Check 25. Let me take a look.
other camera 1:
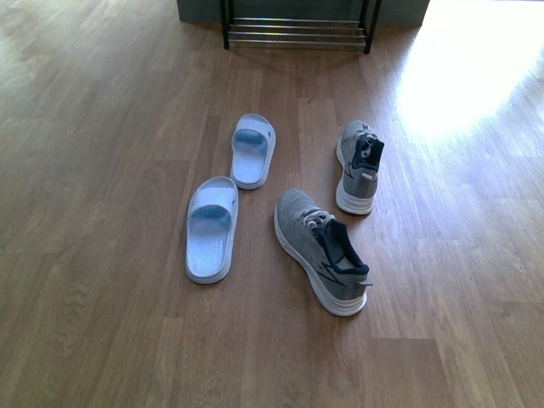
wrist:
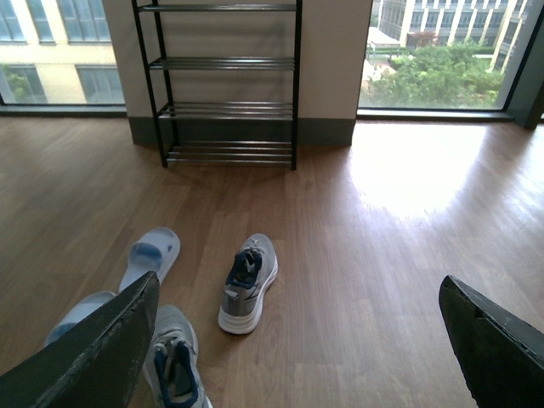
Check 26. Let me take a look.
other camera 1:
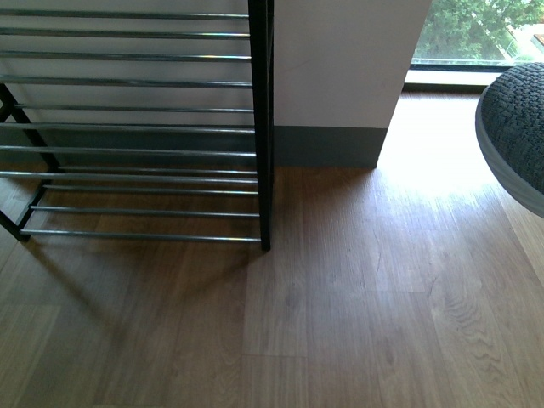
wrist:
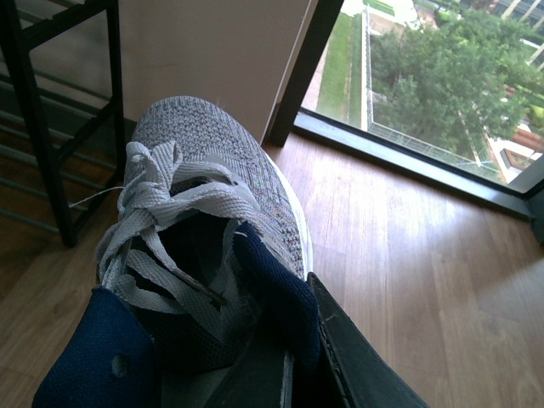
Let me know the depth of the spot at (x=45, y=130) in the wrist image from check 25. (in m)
roughly 1.53 m

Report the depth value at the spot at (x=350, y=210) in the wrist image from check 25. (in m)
roughly 1.03 m

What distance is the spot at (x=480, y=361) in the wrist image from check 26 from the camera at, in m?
roughly 0.70 m

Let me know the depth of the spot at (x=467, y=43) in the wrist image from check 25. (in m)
roughly 1.57 m

